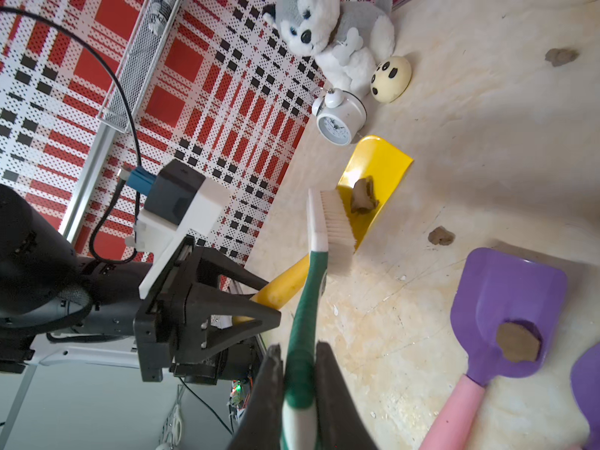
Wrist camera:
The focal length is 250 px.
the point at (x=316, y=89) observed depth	767mm.
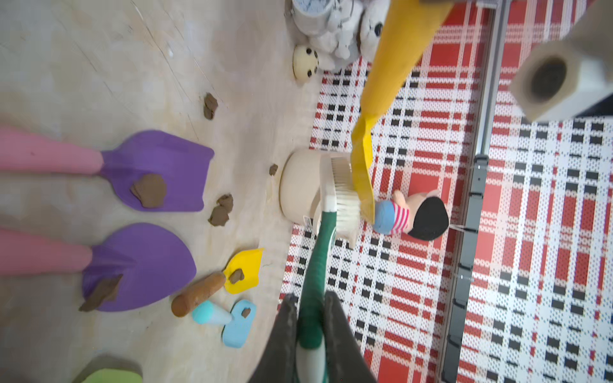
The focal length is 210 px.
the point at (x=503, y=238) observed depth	527mm.
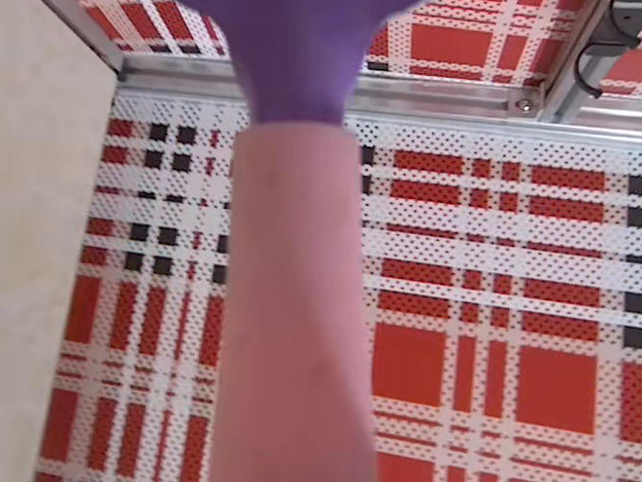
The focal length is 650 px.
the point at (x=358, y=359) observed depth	85mm.
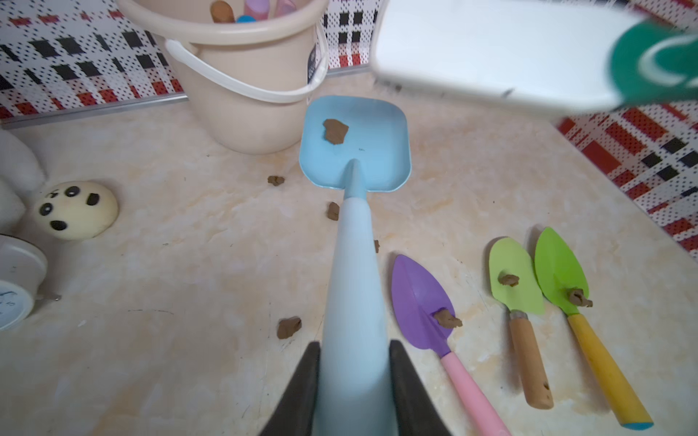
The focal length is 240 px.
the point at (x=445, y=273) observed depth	326mm.
